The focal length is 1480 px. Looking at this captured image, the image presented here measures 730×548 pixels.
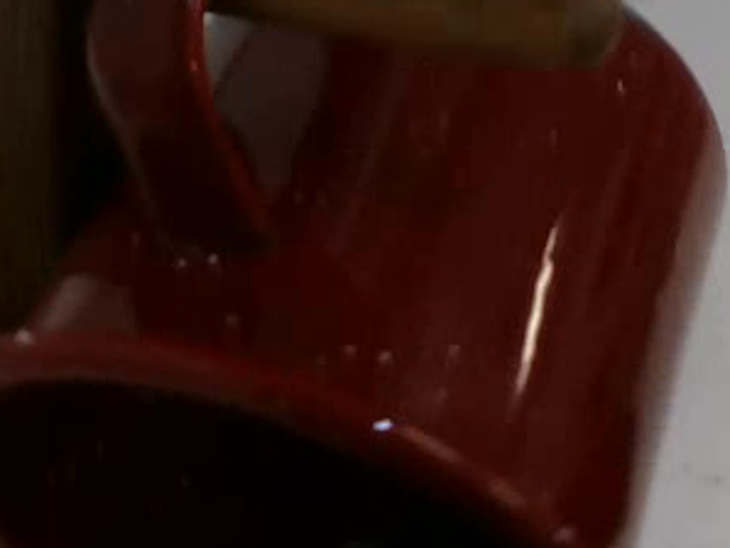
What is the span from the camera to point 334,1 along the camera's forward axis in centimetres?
14.4

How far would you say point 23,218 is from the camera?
222 mm

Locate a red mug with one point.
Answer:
(447, 253)

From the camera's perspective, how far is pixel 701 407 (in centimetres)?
31.9

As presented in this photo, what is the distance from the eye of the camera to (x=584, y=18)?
0.134 metres

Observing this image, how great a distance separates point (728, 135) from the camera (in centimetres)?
35.3

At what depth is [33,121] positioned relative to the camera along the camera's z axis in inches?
7.63
